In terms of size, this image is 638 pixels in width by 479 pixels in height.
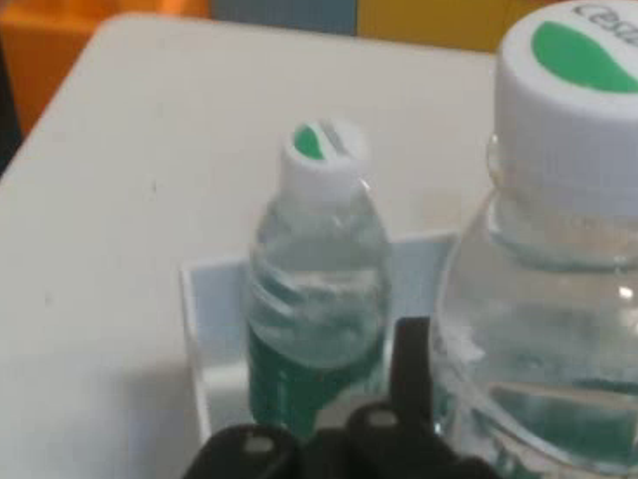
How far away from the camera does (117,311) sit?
0.566 meters

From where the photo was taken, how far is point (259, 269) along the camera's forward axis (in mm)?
407

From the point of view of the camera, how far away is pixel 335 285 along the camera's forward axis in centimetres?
39.9

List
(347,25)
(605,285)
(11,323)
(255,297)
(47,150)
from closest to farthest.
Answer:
1. (605,285)
2. (255,297)
3. (11,323)
4. (47,150)
5. (347,25)

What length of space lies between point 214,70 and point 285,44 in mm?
59

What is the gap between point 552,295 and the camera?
14.8cm

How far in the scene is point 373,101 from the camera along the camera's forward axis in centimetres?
70.5

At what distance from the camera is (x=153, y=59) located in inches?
28.83

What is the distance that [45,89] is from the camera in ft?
3.201

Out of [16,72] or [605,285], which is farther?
[16,72]

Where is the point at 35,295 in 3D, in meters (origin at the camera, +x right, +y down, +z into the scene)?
(-0.150, 0.030, 0.573)

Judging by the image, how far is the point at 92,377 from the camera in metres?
0.534

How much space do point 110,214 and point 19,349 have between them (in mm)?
106

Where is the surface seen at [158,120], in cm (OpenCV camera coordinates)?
(-10.4, -7.7, 68.4)

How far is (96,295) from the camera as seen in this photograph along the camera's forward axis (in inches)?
22.60

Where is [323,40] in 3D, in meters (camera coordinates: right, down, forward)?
(0.003, -0.144, 0.755)

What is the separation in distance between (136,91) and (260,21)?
37.5cm

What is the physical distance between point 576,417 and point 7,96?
110.1 centimetres

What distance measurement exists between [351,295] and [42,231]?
0.266 meters

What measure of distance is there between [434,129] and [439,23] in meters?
0.367

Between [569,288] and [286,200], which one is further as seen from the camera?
[286,200]

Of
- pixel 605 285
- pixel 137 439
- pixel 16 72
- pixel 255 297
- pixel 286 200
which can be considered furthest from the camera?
pixel 16 72

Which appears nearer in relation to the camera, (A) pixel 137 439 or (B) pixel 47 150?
(A) pixel 137 439
